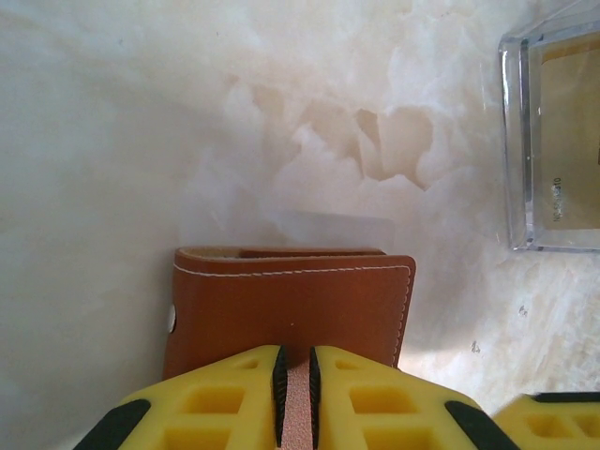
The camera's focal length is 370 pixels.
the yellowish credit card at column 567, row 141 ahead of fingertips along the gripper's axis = 10.0 centimeters
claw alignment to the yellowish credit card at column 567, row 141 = right 12.4 centimeters, up 3.4 centimeters
